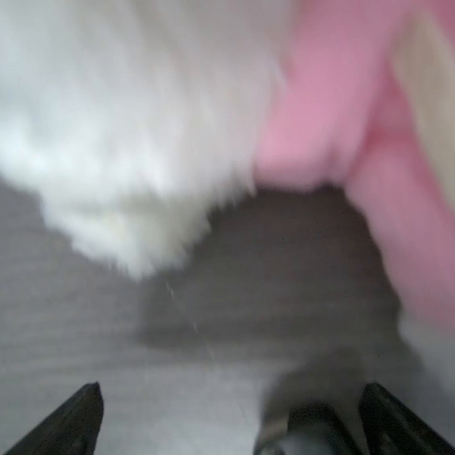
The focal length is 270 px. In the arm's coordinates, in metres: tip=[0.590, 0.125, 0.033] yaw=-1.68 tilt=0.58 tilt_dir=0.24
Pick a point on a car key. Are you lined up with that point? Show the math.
Car key: at (307, 437)
Spot straight below the gripper: (250, 378)
Gap right in the picture ≈ 0.022 m
Gap up in the picture ≈ -0.011 m
Picture right, in the arm's axes = (cos(yaw), sin(yaw)) = (cos(-1.68), sin(-1.68)) = (-0.109, -0.994)
Picture up, in the arm's axes = (-sin(yaw), cos(yaw)) = (0.994, -0.109)
Move = gap right · picture right + gap up · picture up = 0.022 · (-0.109, -0.994) + (-0.011) · (0.994, -0.109) = (-0.013, -0.021) m
New position = tip + move = (0.590, 0.125) + (-0.013, -0.021) = (0.577, 0.104) m
Distance to move = √((-0.013)² + (-0.021)²) = 0.025 m
Lined up (within 0.02 m)? 0.025 ≥ 0.02, so no
